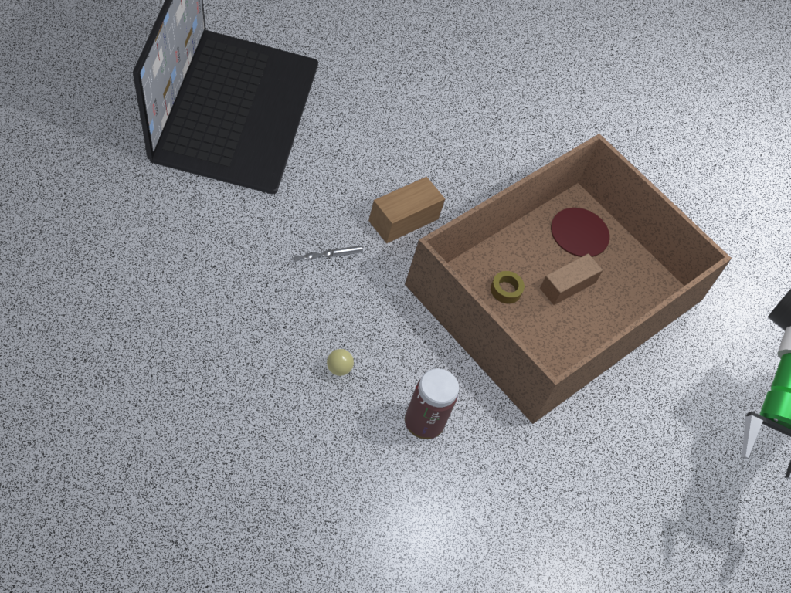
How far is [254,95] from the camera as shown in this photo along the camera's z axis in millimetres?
2015

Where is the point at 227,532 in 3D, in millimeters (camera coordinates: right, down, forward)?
(-225, 316, 1593)

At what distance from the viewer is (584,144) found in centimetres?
193.9

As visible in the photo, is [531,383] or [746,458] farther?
[531,383]

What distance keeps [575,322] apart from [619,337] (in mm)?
153

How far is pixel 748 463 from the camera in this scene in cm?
179.8

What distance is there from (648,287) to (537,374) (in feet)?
1.160

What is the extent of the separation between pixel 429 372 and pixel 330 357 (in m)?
0.165

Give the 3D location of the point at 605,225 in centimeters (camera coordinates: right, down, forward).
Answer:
(35.4, -12.0, 200.1)

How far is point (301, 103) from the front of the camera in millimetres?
2025

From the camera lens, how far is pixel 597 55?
224.0 centimetres

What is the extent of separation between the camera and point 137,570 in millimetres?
1543

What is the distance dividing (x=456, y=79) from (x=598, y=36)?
32.4 cm

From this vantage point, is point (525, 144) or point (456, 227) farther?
point (525, 144)

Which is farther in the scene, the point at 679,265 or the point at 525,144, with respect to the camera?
the point at 525,144

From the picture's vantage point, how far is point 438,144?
204.5 cm

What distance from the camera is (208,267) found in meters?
1.822
